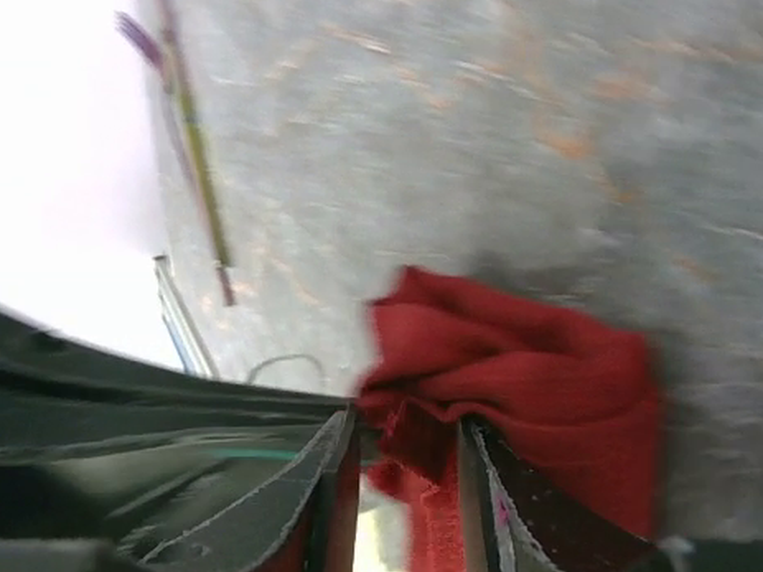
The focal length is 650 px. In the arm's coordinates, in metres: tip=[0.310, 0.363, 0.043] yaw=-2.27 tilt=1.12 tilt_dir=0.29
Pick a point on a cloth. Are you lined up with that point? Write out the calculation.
Cloth: at (561, 379)
Where the gripper would land if lowered straight down: (409, 426)
Offset right in the image ≈ 0.034 m
Offset up in the image ≈ 0.022 m
Image right, in the arm's axes = (cos(yaw), sin(yaw)) = (cos(-2.27), sin(-2.27)) = (-0.644, -0.765)
Image up, in the arm's axes = (-sin(yaw), cos(yaw)) = (0.765, -0.644)
Move = offset right * image right + offset up * image up = 0.034 * (-0.644, -0.765) + 0.022 * (0.765, -0.644) = (-0.005, -0.040) m
Target = tip + move = (0.310, 0.363) + (-0.005, -0.040) = (0.305, 0.323) m
Distance to move = sqrt((-0.005)^2 + (-0.040)^2) = 0.040 m
Lined up (within 0.02 m)? 0.040 >= 0.02, so no
